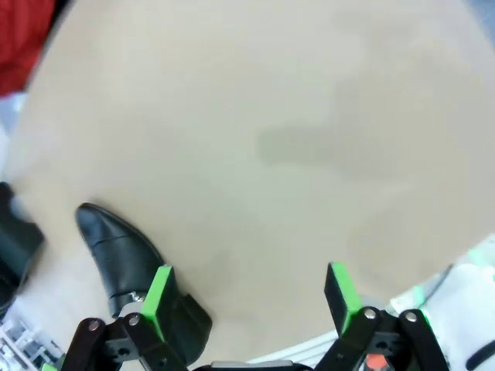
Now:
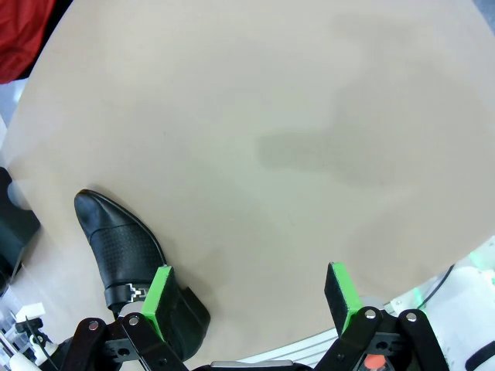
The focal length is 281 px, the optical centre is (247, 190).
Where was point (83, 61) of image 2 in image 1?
[77, 78]
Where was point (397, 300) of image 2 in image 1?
[397, 299]
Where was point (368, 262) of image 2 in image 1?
[363, 265]
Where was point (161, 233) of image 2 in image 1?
[160, 242]
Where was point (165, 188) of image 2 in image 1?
[162, 199]
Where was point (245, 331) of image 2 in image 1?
[247, 334]
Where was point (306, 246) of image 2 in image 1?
[301, 251]
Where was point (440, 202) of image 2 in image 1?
[433, 204]
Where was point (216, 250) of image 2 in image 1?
[214, 257]
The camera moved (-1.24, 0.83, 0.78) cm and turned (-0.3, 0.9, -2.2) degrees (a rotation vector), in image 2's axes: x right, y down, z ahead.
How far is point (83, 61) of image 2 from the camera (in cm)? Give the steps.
In image 1: (77, 78)
Lens distortion: too large to triangulate
Depth by eye ≈ 30.7 cm
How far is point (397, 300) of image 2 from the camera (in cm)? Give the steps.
In image 1: (397, 299)
Lens distortion: too large to triangulate
Depth by eye ≈ 44.0 cm
